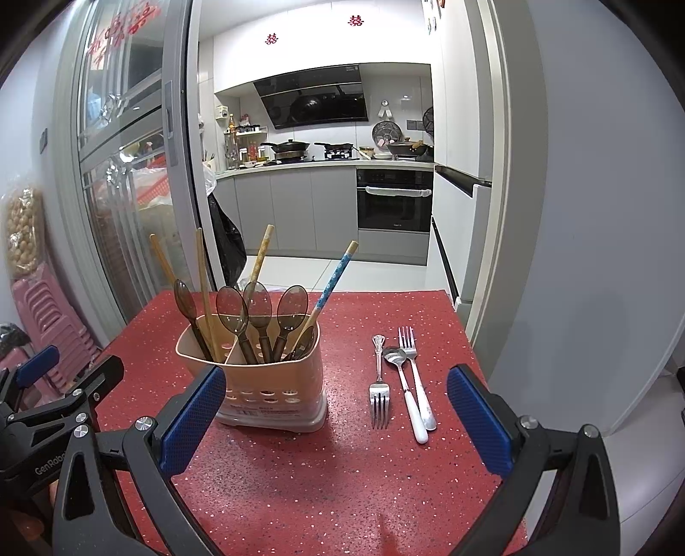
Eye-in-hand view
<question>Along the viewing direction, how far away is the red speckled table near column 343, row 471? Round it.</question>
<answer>25 centimeters</answer>
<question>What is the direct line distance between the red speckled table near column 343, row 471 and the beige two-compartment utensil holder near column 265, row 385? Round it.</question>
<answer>13 centimeters</answer>
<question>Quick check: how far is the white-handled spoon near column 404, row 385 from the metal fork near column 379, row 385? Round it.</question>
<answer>4 centimeters</answer>
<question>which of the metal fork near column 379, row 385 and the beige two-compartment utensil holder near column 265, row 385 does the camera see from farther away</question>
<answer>The metal fork</answer>
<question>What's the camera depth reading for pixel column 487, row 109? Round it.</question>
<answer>35 centimeters</answer>
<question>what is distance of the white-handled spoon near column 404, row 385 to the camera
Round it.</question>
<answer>35 centimeters</answer>
